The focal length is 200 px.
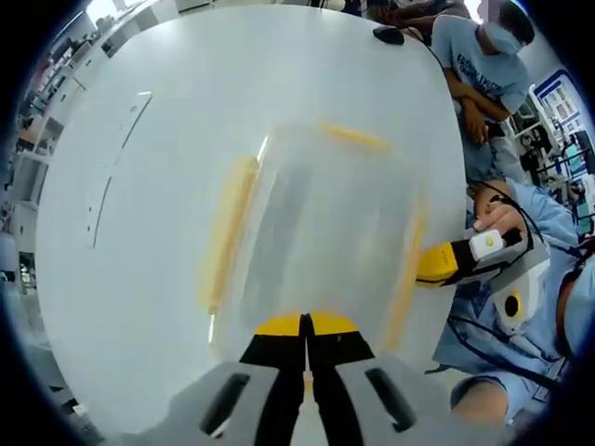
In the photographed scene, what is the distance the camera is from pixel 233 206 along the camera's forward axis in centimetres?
20.2

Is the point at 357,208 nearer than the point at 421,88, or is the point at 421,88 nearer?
the point at 357,208

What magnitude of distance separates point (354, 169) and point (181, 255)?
223 mm

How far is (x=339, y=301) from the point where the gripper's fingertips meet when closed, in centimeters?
8.9

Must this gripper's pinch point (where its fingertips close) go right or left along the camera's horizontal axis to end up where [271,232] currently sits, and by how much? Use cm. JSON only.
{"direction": "left", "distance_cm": 3.0}

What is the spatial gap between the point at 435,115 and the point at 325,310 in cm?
35.1

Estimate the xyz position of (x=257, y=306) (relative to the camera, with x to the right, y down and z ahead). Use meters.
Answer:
(-0.047, 0.088, 0.189)

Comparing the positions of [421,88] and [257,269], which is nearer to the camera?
[257,269]

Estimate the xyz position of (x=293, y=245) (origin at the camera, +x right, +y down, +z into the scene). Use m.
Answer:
(-0.010, 0.024, 0.200)

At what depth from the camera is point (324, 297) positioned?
0.638 feet

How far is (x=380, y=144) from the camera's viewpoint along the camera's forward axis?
22.4 centimetres

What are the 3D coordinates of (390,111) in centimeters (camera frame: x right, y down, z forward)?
(13.0, -16.3, 23.5)

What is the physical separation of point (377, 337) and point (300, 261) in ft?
0.44

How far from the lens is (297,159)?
8.42 inches

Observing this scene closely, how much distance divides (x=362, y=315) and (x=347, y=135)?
0.21 meters

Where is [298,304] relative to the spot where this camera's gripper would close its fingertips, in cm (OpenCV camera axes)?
(-0.1, 3.5, 6.8)

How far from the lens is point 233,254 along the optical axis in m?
0.20

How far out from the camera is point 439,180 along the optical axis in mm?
224

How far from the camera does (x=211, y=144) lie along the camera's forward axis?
0.21 metres

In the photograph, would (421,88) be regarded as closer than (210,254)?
No

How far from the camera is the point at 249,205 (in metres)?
0.20

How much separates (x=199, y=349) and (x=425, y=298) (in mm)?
288

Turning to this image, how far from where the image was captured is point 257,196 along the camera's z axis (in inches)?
8.09

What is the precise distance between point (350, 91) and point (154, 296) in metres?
0.39

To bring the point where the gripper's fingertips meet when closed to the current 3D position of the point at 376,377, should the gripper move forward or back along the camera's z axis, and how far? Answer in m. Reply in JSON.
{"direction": "back", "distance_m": 0.078}
